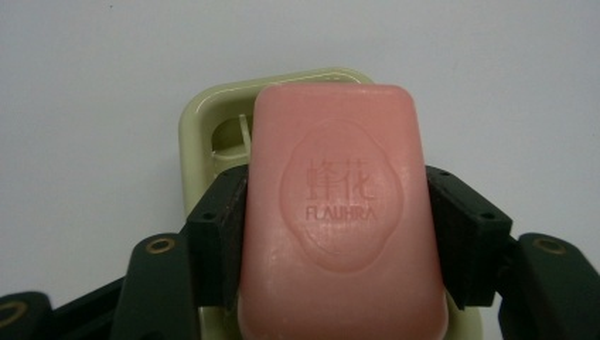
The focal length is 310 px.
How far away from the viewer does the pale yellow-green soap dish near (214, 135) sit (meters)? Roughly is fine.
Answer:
Its depth is about 0.13 m.
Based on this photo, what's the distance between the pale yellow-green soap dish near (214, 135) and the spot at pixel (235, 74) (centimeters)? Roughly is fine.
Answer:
It's about 6 cm.
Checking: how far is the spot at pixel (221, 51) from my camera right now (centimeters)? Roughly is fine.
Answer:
It's 18 cm away.
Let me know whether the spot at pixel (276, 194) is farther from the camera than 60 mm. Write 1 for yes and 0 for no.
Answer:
1
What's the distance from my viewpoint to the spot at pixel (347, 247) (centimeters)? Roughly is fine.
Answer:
I'd estimate 7 cm.
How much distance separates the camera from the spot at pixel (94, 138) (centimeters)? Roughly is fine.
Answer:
The camera is 15 cm from the spot at pixel (94, 138).
